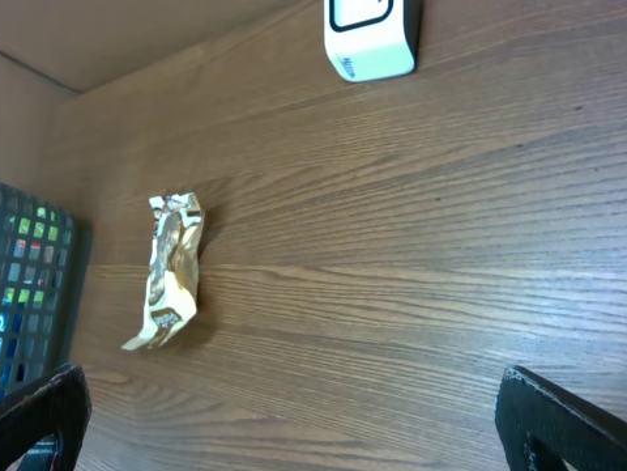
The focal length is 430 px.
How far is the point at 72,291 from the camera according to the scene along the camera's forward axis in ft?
2.227

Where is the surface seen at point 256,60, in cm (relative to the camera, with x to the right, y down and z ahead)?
(-8.2, -25.1, 60.4)

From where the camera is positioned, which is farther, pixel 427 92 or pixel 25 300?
pixel 25 300

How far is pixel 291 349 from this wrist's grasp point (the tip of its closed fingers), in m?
0.375

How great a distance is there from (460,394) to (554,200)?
17.9 centimetres

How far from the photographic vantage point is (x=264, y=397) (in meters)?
0.462

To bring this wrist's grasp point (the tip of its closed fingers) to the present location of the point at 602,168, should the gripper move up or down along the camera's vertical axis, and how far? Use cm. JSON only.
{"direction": "up", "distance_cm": 8.8}

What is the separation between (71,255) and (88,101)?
378 mm

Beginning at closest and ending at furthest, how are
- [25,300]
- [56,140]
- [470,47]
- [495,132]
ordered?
[495,132]
[470,47]
[25,300]
[56,140]

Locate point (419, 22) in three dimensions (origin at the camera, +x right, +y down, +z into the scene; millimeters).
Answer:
(116, -233, 469)

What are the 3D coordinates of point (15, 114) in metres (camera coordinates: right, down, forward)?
(-0.675, -0.274, 0.911)

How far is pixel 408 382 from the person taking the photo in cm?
38.7

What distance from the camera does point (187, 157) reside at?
0.637 metres

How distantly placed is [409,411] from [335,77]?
380 millimetres

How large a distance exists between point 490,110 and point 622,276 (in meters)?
0.180

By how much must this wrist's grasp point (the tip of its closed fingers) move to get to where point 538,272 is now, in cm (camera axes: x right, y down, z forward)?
(18.8, -0.4, 25.8)

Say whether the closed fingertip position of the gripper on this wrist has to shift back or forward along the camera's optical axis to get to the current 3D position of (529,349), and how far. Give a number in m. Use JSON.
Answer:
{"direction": "forward", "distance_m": 0.249}

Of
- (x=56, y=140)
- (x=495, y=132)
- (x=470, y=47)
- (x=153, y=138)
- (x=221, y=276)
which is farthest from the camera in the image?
(x=56, y=140)

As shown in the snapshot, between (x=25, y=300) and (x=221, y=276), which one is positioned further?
(x=25, y=300)

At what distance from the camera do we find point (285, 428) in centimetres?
44.0

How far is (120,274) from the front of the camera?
2.155 feet

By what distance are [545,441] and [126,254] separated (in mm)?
677

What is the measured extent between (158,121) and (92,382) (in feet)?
1.426

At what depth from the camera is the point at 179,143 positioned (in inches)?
25.85

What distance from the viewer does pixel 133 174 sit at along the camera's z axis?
707 millimetres

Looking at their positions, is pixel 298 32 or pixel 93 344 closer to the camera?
pixel 298 32

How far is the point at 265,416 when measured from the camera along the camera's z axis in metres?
0.455
